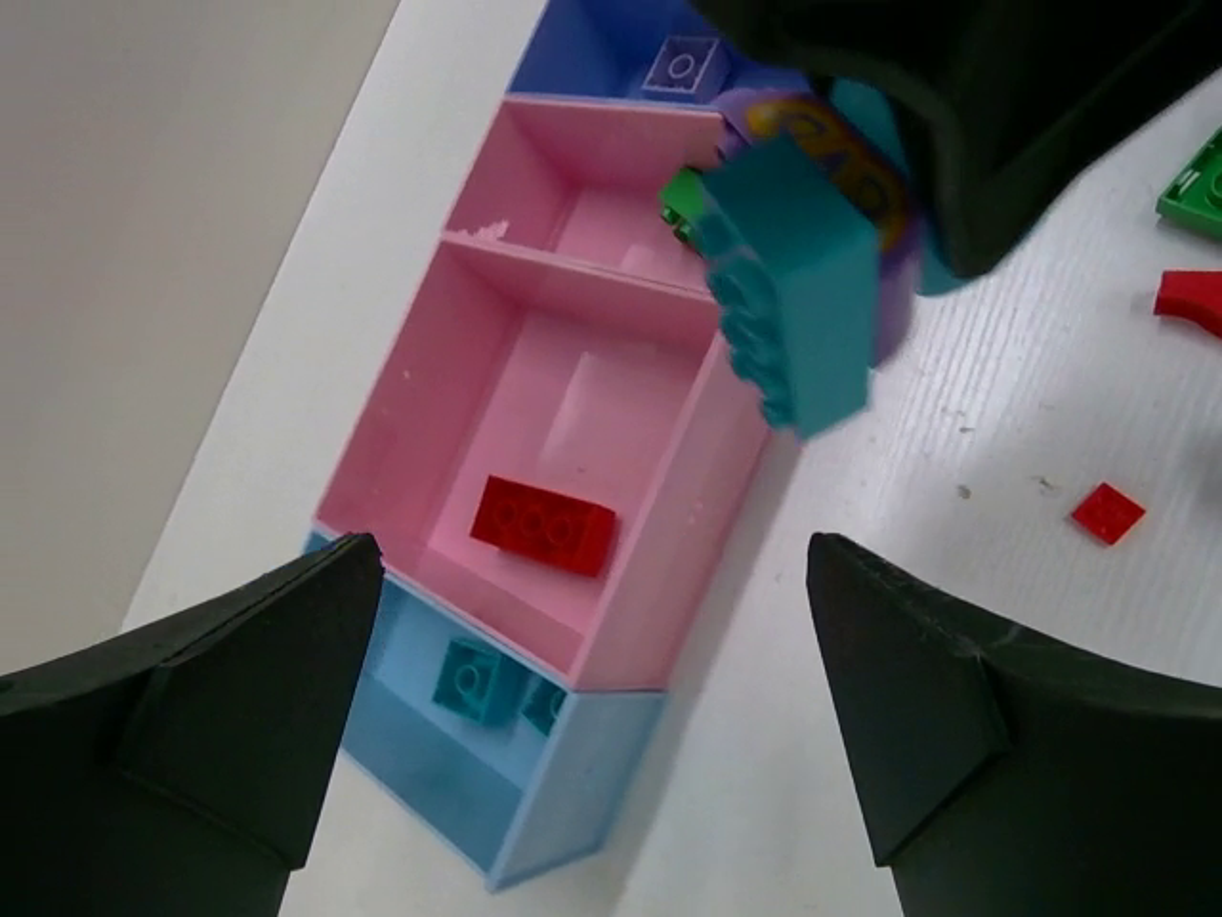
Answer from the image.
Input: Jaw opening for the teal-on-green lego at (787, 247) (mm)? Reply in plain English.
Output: Something like 30mm.
